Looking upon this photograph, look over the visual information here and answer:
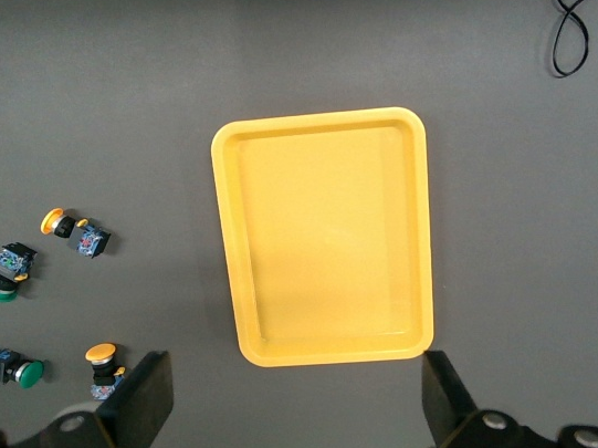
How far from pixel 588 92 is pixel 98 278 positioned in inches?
27.58

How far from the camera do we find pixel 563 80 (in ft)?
1.657

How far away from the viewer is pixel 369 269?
58.3cm

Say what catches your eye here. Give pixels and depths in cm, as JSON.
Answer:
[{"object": "yellow tray", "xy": [227, 235], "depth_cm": 56.4}]

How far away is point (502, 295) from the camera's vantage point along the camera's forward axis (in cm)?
57.4

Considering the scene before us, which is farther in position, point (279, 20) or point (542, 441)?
point (279, 20)

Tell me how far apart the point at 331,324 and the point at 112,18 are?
0.497 meters

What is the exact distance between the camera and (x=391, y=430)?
638 mm

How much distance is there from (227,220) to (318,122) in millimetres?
172

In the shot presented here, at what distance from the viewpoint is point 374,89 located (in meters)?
0.531

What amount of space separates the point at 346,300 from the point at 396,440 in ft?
0.782

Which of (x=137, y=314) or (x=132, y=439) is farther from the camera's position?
(x=137, y=314)

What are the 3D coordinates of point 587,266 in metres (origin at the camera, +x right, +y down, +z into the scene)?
(0.386, 0.056, 0.553)

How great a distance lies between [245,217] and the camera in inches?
22.86

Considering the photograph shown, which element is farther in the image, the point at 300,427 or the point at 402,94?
the point at 300,427

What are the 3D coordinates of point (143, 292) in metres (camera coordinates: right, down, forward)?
(-0.224, 0.099, 0.627)

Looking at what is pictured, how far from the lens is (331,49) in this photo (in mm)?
526

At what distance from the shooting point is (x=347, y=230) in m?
0.573
